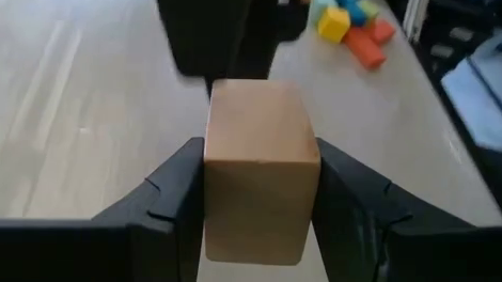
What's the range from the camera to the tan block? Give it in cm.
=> 9 centimeters
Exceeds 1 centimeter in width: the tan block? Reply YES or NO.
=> YES
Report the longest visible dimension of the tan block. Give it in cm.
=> 6 centimeters
